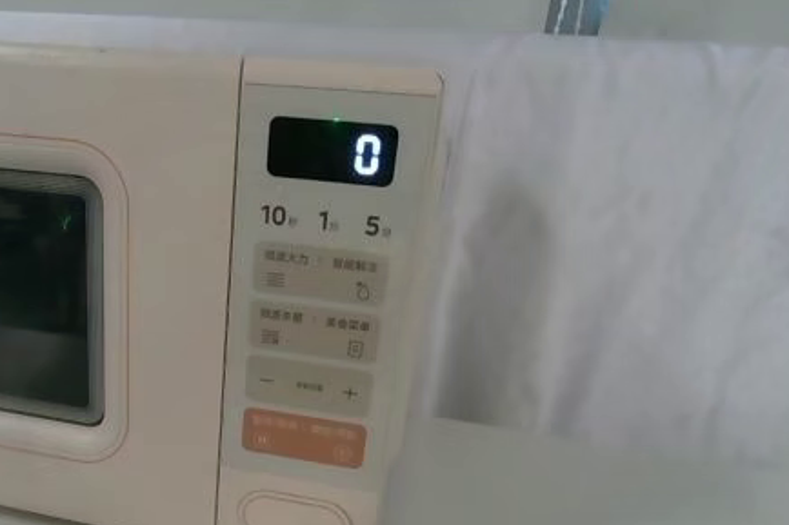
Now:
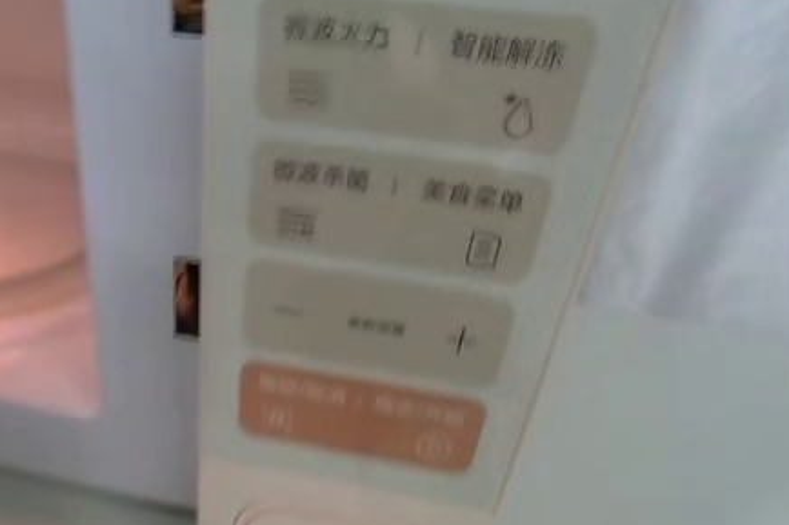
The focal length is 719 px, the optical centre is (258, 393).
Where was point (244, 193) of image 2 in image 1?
[247, 323]
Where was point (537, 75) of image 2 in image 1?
[368, 274]
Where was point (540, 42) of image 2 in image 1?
[368, 262]
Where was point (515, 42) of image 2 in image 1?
[358, 262]
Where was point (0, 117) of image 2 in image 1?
hidden
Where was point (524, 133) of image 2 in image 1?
[366, 298]
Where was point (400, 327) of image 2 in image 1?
[321, 387]
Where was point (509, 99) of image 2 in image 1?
[359, 284]
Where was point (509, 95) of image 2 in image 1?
[358, 282]
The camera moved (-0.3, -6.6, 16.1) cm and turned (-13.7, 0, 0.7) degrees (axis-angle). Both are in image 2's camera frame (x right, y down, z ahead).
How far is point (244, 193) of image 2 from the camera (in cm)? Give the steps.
In image 1: (247, 323)
Lens distortion: small
With the camera's turn undone = (247, 323) rotated by (13.7, 0, -0.7) degrees = (244, 142)
Parallax in y = 142 - 193 = -51 px
Pixels from centre = 142 - 393 = -251 px
Depth = (focal length × move down - pixels from centre × move ahead) / parallax = (719 × (-6.6) - (-251) × 16.1) / (-51) = (-4745.4 - (-4041.1)) / (-51) = -704.3 / (-51) = 13.8 cm
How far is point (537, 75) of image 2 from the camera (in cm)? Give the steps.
In image 1: (368, 274)
Lens distortion: small
With the camera's turn undone = (368, 274) rotated by (13.7, 0, -0.7) degrees = (373, 85)
Parallax in x = 373 - 537 = -164 px
Pixels from centre = 373 - 258 = 115 px
Depth = (focal length × move right - pixels from centre × move ahead) / parallax = (719 × (-0.3) - 115 × 16.1) / (-164) = (-215.7 - 1851.5) / (-164) = -2067.2 / (-164) = 12.6 cm
